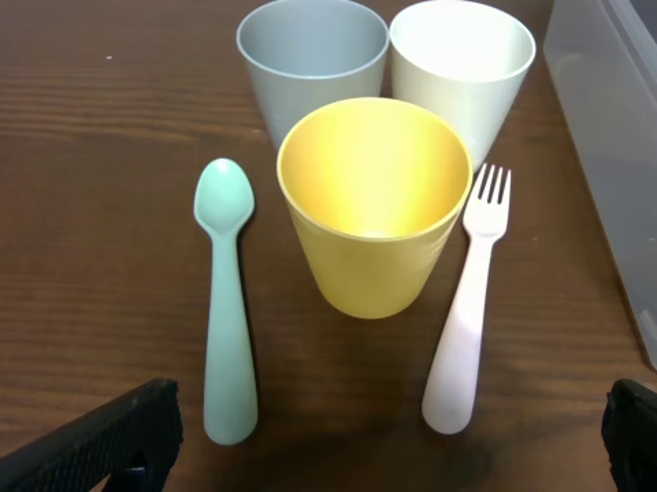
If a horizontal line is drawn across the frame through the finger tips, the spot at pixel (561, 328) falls above it.
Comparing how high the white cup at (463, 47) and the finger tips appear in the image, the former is higher.
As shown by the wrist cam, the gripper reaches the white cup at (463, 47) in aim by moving up.
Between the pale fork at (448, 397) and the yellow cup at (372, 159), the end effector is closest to the pale fork.
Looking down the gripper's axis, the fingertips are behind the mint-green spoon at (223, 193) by 16.7 centimeters.
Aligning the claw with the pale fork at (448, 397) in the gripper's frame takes 2.9 centimeters to the right and 7.5 centimeters down.
